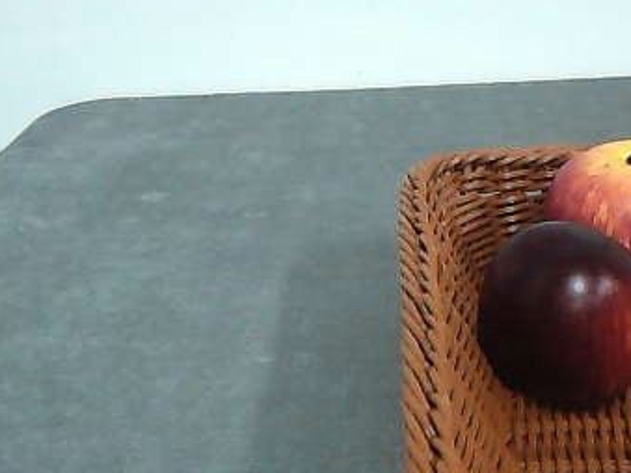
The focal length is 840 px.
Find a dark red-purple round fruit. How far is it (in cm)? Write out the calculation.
Position in the image: (566, 319)
Edge pixels: (553, 401), (582, 224)
Span in pixels = sqrt((582 - 553)^2 + (401 - 224)^2) = 179 px
Real span ≈ 6.5 cm
Distance = focal length * real span / span in pixels = 840 * 6.5 / 179 = 30.5 cm
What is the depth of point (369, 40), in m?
0.680
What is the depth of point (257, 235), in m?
0.476
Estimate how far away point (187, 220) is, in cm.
49.8
